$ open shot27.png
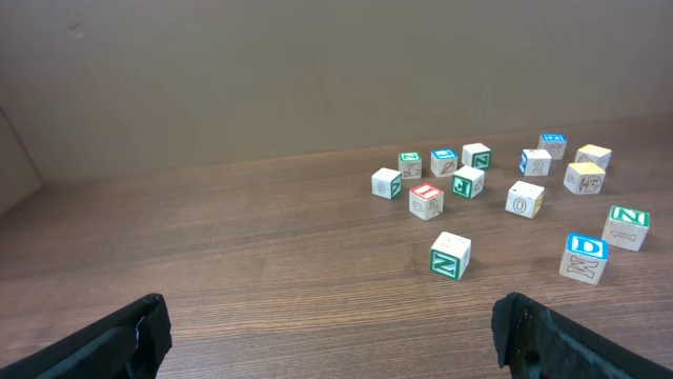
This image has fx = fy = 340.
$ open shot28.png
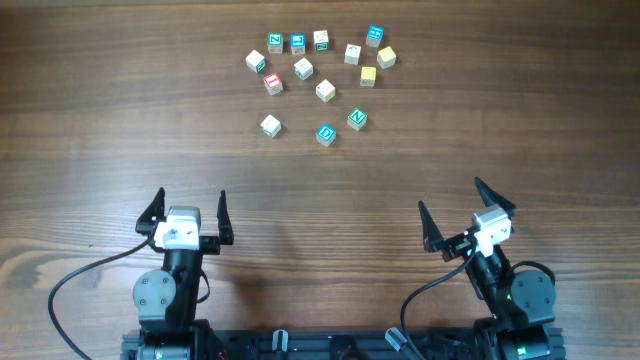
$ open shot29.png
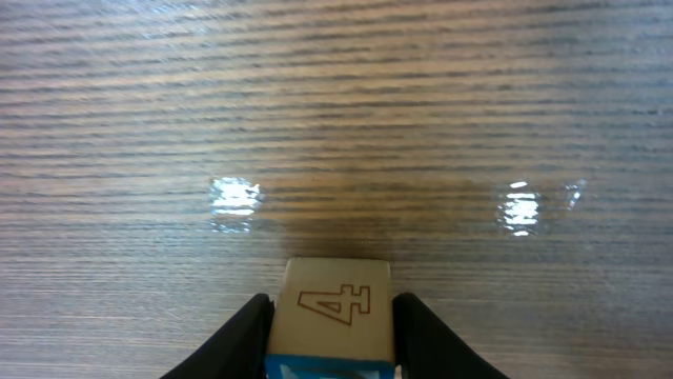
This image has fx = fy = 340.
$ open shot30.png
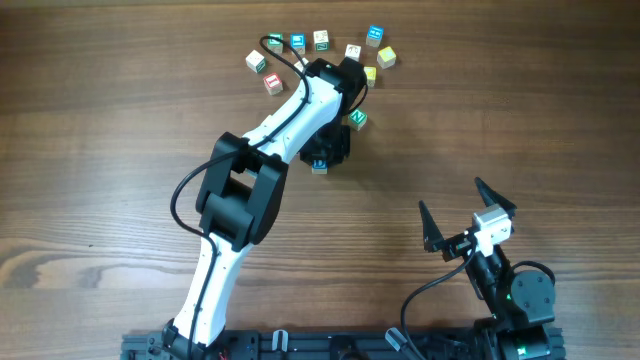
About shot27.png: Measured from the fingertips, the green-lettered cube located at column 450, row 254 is twenty-five centimetres away.
